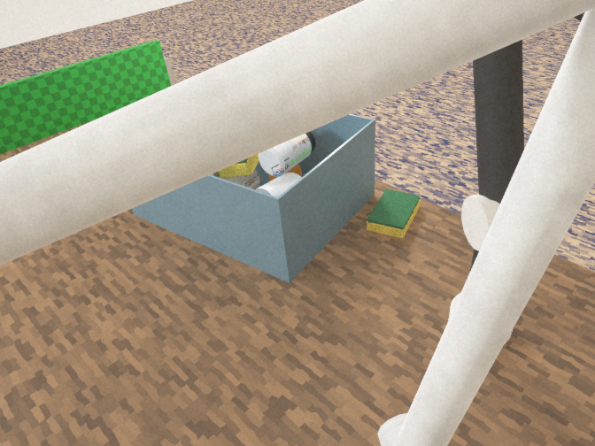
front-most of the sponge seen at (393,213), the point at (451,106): the sponge seen at (393,213)
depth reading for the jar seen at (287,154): 872 millimetres
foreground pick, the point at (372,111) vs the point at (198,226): the point at (198,226)
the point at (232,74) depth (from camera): 199 millimetres
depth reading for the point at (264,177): 1073 millimetres
